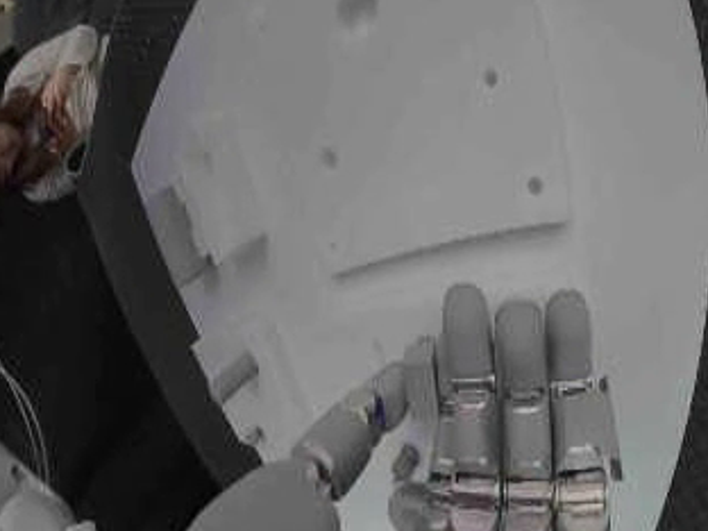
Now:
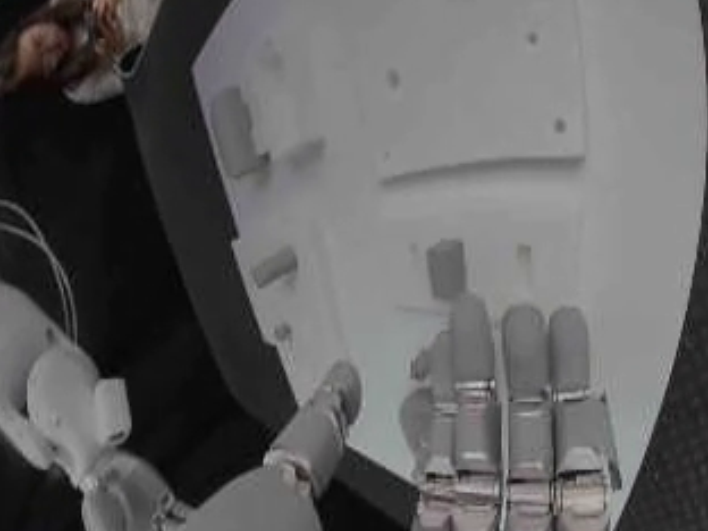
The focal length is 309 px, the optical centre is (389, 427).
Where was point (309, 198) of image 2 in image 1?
[261, 299]
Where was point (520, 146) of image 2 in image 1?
[490, 218]
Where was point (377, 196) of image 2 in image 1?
[331, 292]
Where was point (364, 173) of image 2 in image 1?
[313, 268]
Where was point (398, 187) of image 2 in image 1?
[352, 280]
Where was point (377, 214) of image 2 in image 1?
[334, 312]
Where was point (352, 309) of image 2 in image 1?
[322, 411]
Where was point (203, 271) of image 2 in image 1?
[170, 369]
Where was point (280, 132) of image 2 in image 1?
[219, 232]
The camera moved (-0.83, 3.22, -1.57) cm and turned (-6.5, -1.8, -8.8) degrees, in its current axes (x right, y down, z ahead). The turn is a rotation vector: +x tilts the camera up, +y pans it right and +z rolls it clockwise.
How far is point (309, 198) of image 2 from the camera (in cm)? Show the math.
In image 1: (261, 299)
Lens distortion: too large to triangulate
Estimated depth ~ 19.5 cm
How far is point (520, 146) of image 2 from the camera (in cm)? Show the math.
In image 1: (490, 218)
Lens distortion: too large to triangulate
Estimated depth ~ 10.0 cm
